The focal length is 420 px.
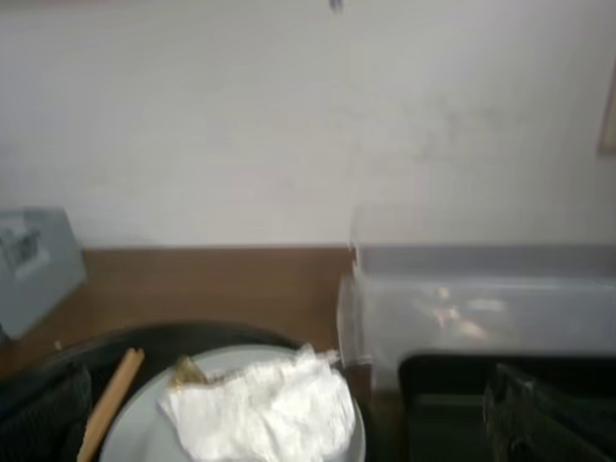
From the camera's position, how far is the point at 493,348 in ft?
1.150

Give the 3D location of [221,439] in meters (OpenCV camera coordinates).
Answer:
(-0.061, 0.146, 0.287)

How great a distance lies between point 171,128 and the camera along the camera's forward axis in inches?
23.50

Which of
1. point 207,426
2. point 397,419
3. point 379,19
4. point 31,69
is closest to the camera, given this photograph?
point 207,426

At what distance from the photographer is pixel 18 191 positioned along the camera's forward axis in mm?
649

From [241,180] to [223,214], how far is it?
6.4 centimetres

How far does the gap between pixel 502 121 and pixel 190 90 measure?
16.79 inches

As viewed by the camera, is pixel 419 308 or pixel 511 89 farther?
pixel 511 89

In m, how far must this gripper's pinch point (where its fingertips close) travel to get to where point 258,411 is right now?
0.210

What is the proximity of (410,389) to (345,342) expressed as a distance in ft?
0.292

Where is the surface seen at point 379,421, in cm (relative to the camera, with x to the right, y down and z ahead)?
(5.6, 15.0, 33.0)

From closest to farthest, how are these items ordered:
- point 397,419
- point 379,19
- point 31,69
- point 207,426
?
1. point 207,426
2. point 397,419
3. point 379,19
4. point 31,69

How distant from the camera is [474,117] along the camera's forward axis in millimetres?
567

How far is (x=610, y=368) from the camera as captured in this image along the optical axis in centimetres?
33.3

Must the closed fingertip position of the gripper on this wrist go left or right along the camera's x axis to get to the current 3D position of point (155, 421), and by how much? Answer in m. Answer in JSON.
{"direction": "left", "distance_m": 0.119}

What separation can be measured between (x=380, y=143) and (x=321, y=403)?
0.401 m

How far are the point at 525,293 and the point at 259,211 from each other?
40.0cm

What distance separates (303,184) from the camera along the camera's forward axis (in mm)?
616

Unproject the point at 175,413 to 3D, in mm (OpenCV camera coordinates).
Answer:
(-98, 135, 302)

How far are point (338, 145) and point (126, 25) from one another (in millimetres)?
332

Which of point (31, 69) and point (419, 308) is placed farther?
point (31, 69)

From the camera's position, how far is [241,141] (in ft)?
1.961

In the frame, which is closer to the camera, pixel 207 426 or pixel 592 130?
pixel 207 426

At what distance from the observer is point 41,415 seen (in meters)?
0.074

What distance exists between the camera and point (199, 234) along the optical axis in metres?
0.656

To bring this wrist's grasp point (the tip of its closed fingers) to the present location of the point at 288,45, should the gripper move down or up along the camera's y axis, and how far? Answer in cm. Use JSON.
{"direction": "up", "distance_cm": 27.9}

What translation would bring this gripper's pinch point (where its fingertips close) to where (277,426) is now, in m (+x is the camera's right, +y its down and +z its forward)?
(-0.015, 0.095, 0.180)
